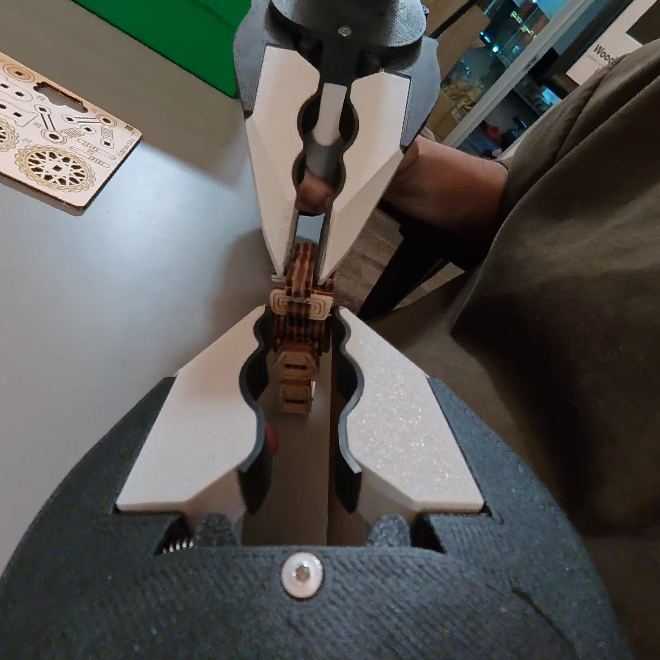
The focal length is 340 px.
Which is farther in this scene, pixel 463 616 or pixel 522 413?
pixel 522 413

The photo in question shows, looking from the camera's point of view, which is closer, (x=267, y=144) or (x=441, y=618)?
(x=441, y=618)

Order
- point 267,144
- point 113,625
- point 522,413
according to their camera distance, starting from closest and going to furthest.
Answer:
point 113,625 < point 267,144 < point 522,413

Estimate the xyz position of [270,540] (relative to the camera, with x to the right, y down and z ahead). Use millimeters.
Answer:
(-27, 92, 144)

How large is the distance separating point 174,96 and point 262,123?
0.20 metres

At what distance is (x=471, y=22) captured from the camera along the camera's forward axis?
3311mm

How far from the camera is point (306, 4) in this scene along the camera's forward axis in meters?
0.16

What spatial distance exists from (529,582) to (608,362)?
0.502 ft

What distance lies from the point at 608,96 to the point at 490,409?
0.754 ft

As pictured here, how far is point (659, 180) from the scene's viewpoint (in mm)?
200

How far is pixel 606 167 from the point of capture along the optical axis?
23.0cm

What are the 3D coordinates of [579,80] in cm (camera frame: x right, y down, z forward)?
(37.3, -37.7, 56.3)

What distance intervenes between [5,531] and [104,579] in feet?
0.29

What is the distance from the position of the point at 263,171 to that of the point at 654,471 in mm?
193

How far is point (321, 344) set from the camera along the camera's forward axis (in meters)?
0.14

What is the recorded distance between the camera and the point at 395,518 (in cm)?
6.0

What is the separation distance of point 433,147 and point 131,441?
0.34 metres

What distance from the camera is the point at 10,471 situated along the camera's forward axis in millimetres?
107

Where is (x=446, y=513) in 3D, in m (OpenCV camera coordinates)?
(0.021, 0.034, 0.063)

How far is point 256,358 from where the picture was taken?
0.10m

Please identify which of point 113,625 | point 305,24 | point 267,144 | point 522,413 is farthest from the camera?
point 522,413

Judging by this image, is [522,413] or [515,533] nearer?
[515,533]

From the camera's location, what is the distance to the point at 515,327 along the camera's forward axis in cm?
22.2
